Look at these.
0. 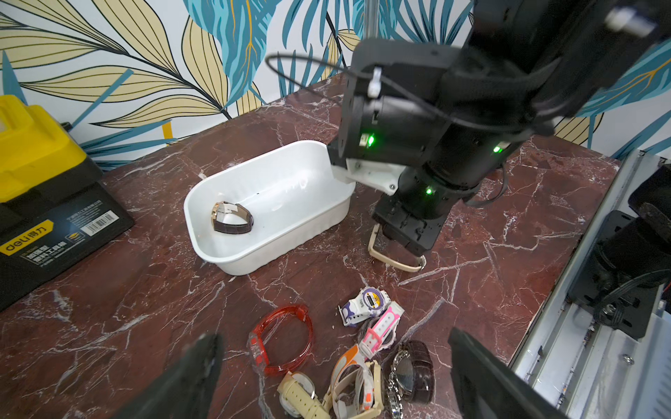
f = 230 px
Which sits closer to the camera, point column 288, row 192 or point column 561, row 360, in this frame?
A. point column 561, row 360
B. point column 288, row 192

A. point column 561, row 360

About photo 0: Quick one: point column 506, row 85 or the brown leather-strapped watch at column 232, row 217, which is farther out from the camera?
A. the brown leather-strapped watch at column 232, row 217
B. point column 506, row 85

A. the brown leather-strapped watch at column 232, row 217

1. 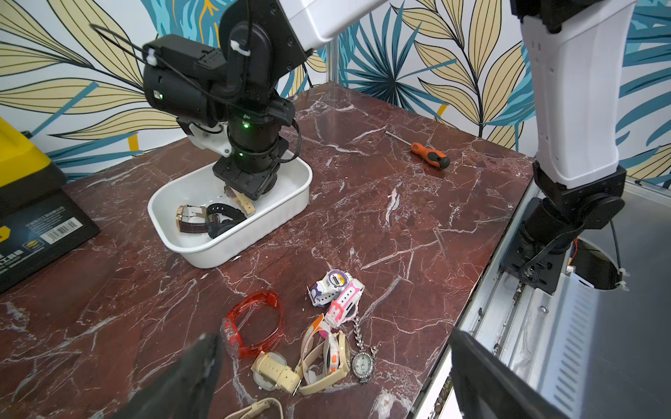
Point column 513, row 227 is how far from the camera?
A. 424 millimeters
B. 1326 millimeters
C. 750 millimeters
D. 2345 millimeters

A. 424 millimeters

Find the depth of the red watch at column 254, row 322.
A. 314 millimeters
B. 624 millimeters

A. 314 millimeters

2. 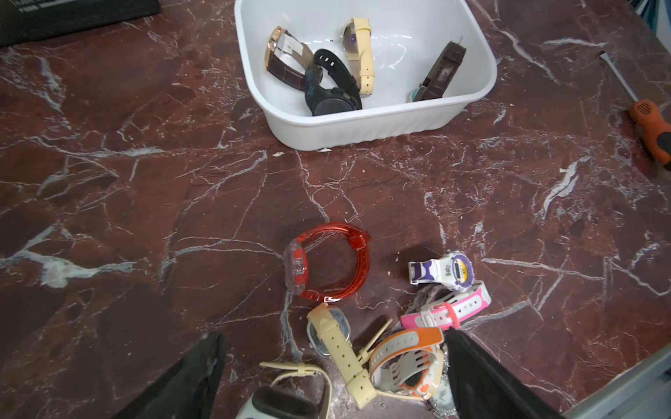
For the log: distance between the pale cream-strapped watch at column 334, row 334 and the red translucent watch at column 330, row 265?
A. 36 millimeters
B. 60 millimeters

B. 60 millimeters

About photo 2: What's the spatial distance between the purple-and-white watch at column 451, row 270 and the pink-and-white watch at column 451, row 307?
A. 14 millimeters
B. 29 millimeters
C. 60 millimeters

B. 29 millimeters

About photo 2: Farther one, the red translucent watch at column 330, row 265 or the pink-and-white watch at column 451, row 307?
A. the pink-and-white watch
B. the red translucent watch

B. the red translucent watch

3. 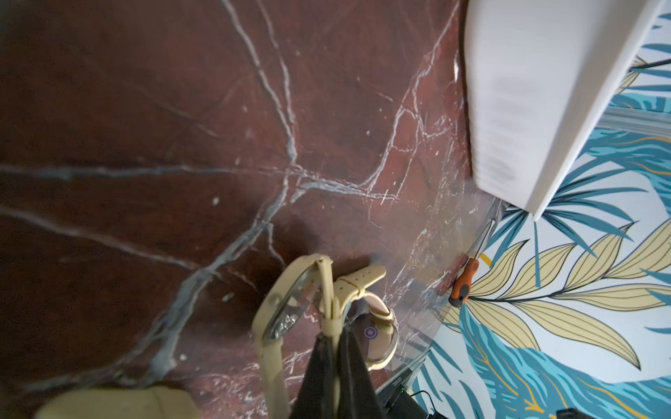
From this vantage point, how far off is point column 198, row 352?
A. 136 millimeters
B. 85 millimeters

B. 85 millimeters

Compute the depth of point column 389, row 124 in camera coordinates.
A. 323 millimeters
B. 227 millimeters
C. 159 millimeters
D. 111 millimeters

D. 111 millimeters

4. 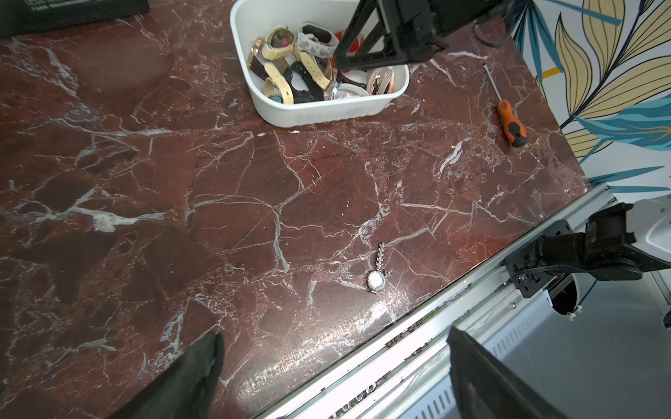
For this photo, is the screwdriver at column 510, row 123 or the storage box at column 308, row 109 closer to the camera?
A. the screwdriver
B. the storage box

B. the storage box

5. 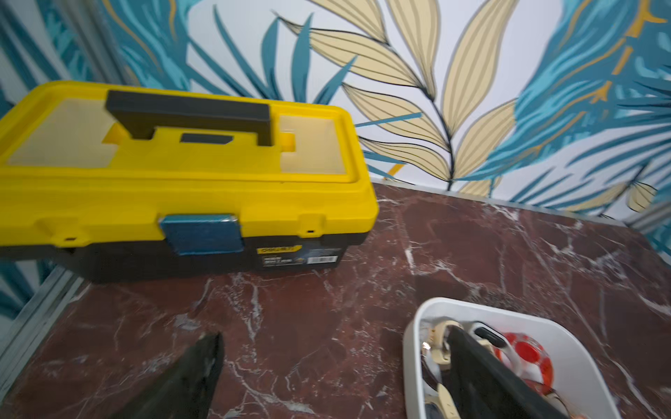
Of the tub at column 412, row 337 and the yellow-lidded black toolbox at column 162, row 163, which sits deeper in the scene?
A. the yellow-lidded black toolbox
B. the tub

B. the tub

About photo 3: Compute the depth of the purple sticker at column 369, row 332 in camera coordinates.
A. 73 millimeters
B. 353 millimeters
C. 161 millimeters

C. 161 millimeters

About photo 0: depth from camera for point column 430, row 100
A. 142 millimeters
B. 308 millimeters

A. 142 millimeters

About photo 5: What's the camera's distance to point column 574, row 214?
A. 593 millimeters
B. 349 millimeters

A. 593 millimeters

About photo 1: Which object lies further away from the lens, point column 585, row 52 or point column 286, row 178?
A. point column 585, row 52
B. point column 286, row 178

B. point column 286, row 178

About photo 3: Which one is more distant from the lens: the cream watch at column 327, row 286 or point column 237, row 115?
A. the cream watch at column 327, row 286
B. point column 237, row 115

A. the cream watch at column 327, row 286

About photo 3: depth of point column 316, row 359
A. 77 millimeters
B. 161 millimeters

A. 77 millimeters

